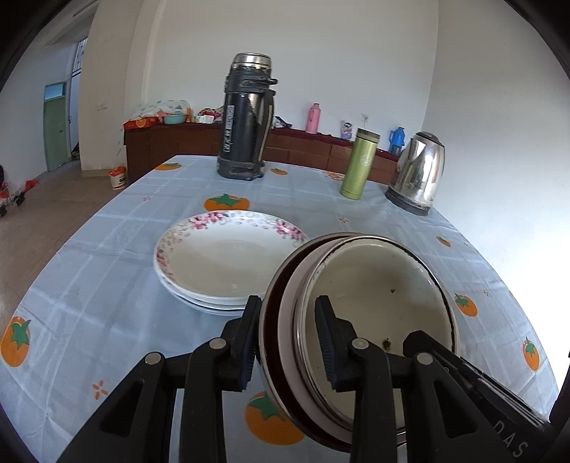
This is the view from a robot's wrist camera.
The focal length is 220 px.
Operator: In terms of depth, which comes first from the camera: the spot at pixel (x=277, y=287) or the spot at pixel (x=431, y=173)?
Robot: the spot at pixel (x=277, y=287)
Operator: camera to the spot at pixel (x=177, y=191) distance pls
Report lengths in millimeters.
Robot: 428 millimeters
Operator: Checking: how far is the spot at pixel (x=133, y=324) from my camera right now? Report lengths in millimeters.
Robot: 172 millimeters
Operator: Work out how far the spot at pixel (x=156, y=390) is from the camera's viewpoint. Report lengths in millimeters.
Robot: 49 millimeters
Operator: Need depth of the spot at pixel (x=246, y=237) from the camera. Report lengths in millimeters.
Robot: 303 millimeters
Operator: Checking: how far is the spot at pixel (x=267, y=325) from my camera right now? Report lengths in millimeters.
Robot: 86 millimeters
